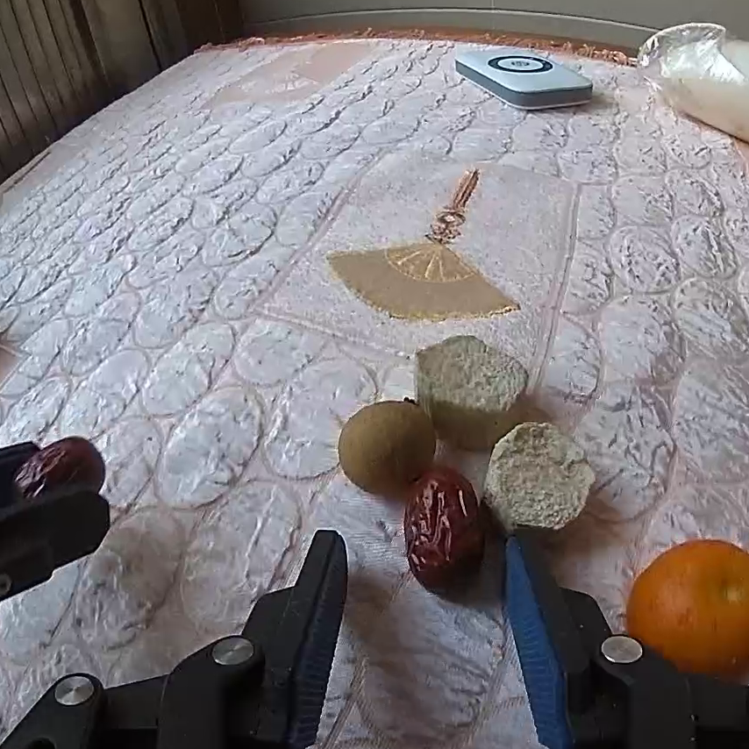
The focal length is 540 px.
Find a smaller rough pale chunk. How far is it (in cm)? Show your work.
Pixel: (534, 477)
Edge pixels: (486, 473), (595, 478)
Size in the image = sqrt((595 - 486)^2 + (478 - 473)^2) = 109 px
True size: about 2.6 cm
Distance from the camera = focal length * true size / size in the image = 540 * 2.6 / 109 = 12.9 cm
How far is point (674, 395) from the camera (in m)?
0.151
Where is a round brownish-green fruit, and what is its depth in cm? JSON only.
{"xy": [386, 448], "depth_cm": 12.6}
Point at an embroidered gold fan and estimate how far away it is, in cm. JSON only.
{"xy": [422, 281], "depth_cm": 19.1}
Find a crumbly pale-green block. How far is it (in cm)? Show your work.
Pixel: (473, 389)
Edge pixels: (416, 396), (524, 391)
Size in the image = sqrt((524 - 416)^2 + (396 - 391)^2) = 108 px
True size: about 2.9 cm
Distance from the camera = focal length * true size / size in the image = 540 * 2.9 / 108 = 14.5 cm
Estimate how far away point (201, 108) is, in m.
0.345
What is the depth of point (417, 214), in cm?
21.8
